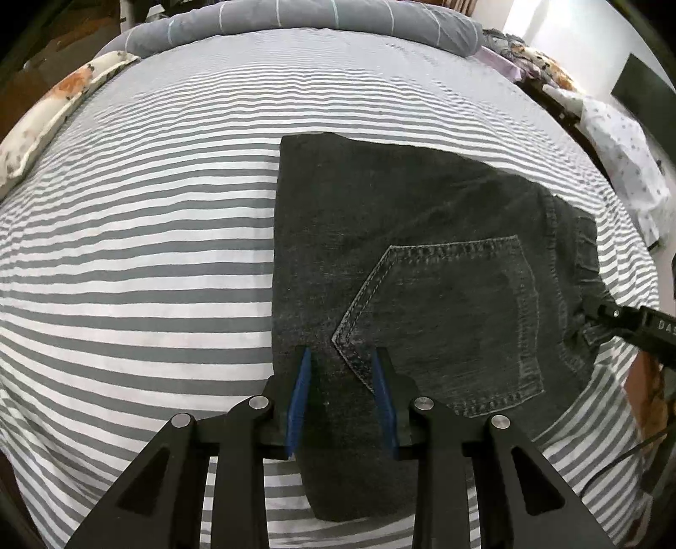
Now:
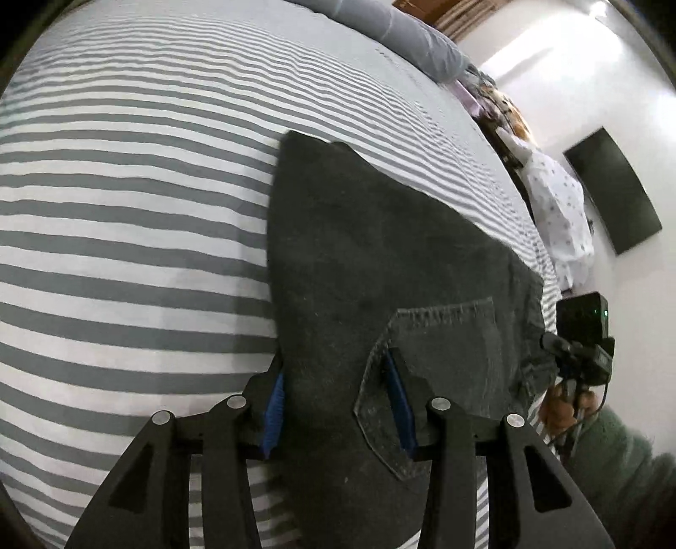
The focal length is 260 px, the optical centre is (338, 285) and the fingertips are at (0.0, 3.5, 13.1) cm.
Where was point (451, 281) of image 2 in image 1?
[458, 219]
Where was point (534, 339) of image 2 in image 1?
[586, 285]
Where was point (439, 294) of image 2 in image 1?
[442, 232]
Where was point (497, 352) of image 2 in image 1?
[530, 293]
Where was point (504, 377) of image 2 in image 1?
[548, 323]
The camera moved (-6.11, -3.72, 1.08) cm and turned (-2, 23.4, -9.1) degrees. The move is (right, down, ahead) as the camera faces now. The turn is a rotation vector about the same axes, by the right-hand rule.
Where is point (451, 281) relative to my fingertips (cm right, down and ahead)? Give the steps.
In image 1: (458, 219)
Lens distortion: noticeable, but triangulation still works here
Corrected for the turn = (458, 219) rotated by (2, -23.4, 9.1) degrees = (354, 226)
Disparity in x = 354 - 451 = -97 px
Pixels from centre = 354 - 338 = 16 px
Depth = (focal length * move right - pixels from centre * move ahead) / disparity = (260 * (-6.11) - 16 * 1.08) / (-97) = (-1588.6 - 17.28) / (-97) = -1605.88 / (-97) = 16.6 cm
Right of the camera: about 7.7 cm
Down from the camera: about -0.3 cm
Offset = (right, down, depth) - fingertips = (7.7, -0.3, 16.6) - (0.0, 3.5, 13.1) = (7.7, -3.8, 3.5) cm
Would the fingertips close on that exact spot? no
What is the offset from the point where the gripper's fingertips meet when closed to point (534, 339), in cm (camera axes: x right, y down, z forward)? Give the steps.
In image 1: (586, 285)
Lens distortion: too large to triangulate
Depth by eye: about 20.8 cm
Right of the camera: about 20.2 cm
Down from the camera: about 5.5 cm
Offset = (right, down, depth) - fingertips = (20.2, 5.5, 20.8) - (0.0, 3.5, 13.1) = (20.2, 2.0, 7.7) cm
Would the fingertips close on that exact spot? no
